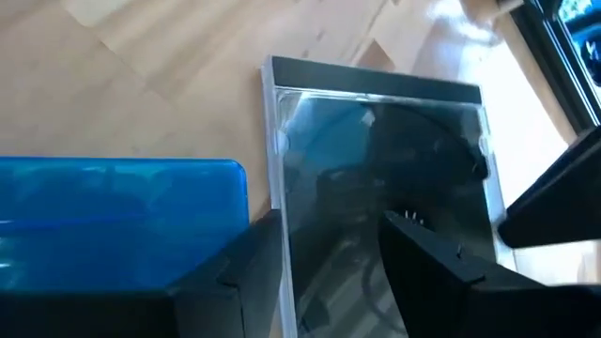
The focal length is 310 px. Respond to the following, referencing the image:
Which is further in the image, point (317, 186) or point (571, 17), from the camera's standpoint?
point (571, 17)

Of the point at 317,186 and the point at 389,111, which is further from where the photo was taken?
the point at 389,111

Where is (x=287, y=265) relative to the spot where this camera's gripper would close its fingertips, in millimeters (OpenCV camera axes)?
(-17, 18, 9)

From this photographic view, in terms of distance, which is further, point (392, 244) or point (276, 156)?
point (276, 156)

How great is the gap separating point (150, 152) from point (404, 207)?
0.384ft

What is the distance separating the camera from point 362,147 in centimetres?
14.9

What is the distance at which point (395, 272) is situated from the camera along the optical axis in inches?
3.52

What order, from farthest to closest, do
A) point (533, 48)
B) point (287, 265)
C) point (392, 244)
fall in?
point (533, 48) → point (287, 265) → point (392, 244)

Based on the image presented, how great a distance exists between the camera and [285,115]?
132 mm

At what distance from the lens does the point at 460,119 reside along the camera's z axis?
0.194 meters

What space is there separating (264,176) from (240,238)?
0.164ft

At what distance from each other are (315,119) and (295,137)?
0.014 m

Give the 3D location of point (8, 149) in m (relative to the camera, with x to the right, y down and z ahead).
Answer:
(-0.085, -0.006, 0.087)

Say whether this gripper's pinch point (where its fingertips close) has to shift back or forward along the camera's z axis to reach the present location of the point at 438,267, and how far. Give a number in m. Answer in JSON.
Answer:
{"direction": "back", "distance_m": 0.043}

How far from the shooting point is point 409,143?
164 millimetres

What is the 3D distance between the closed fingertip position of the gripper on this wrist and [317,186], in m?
0.027

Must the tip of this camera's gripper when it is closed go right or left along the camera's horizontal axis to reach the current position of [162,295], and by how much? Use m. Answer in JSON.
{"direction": "left", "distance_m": 0.027}

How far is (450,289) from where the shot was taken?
0.205 feet

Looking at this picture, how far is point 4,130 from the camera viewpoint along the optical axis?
8.7 cm

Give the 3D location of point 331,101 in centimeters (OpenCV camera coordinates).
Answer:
(1.3, -3.2, 14.6)

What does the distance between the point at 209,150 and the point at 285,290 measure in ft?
0.201

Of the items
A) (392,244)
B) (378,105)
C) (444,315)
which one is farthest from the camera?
(378,105)

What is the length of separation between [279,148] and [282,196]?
2.0 cm

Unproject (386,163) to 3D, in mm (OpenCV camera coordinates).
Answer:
(42, -3, 154)

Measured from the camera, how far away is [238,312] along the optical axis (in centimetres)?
5.8

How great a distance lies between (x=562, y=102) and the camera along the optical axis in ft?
1.248
